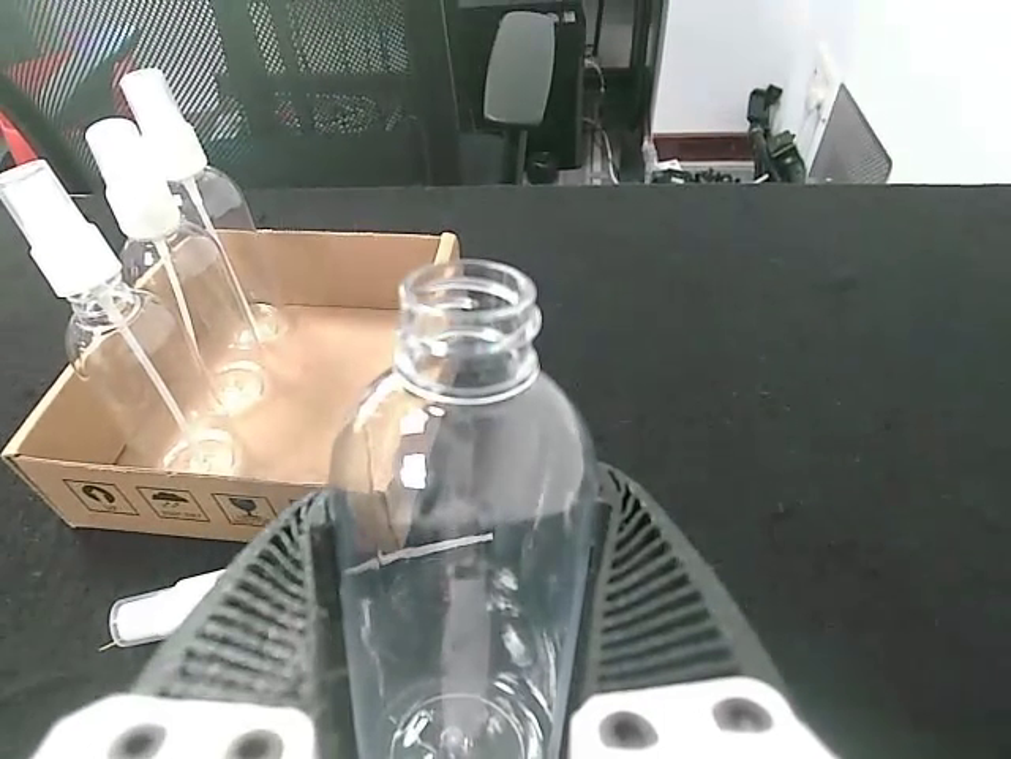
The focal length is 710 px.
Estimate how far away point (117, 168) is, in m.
0.27
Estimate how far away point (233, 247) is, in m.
0.33
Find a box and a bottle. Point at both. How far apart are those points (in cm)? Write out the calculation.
Box: at (338, 280), depth ≈ 37.8 cm
Bottle: at (462, 497), depth ≈ 10.2 cm
Gap in the image plane ≈ 10.3 cm
Depth gap = 37.8 - 10.2 = 27.6 cm
Straight-line distance = √(gap in the image plane² + depth gap²) = √(10.3² + 27.6²) = 29.5 cm
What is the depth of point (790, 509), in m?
0.28
